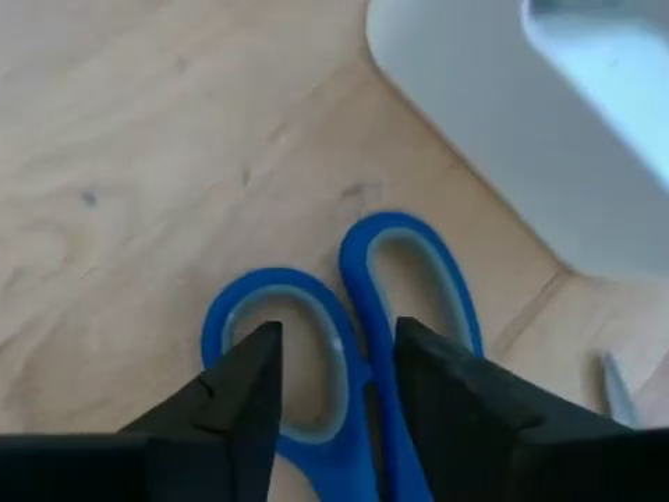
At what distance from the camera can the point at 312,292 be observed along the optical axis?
120 mm

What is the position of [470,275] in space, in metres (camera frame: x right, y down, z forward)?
(0.041, 0.007, 0.140)

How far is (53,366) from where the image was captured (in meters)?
0.104

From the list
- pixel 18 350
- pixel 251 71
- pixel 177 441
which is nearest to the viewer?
pixel 177 441

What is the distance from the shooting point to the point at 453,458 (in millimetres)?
76

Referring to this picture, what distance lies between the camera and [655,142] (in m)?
0.161

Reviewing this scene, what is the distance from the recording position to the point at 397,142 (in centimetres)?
13.8

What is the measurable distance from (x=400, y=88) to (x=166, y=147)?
7.1 cm

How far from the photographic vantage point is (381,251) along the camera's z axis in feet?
0.434

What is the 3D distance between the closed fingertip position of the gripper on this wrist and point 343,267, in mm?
22

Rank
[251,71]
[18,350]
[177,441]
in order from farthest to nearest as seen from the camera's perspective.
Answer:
[251,71] > [18,350] > [177,441]

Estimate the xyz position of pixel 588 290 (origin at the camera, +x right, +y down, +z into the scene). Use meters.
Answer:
(0.082, 0.013, 0.153)

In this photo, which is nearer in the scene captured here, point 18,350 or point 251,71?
point 18,350

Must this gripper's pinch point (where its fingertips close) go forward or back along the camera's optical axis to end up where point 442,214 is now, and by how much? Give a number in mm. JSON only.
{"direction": "forward", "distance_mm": 30}

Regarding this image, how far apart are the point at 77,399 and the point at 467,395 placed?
0.091m

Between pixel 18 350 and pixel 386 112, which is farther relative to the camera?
pixel 386 112

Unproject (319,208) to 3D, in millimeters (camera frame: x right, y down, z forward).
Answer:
(-4, -12, 128)

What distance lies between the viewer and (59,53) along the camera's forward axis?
11.1 centimetres

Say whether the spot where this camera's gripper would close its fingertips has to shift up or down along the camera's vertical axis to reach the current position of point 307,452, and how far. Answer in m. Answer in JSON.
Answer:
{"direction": "down", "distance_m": 0.031}

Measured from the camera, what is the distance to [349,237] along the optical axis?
0.414 ft

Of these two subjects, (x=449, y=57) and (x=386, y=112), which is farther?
(x=386, y=112)

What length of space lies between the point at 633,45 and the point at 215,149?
0.479 ft

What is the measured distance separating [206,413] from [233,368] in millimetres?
16

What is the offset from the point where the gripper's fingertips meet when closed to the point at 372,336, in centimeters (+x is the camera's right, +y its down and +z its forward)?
(1.0, 0.3, 1.2)

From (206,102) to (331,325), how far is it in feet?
0.228

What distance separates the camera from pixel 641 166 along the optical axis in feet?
0.333

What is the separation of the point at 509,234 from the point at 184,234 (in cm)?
9.8
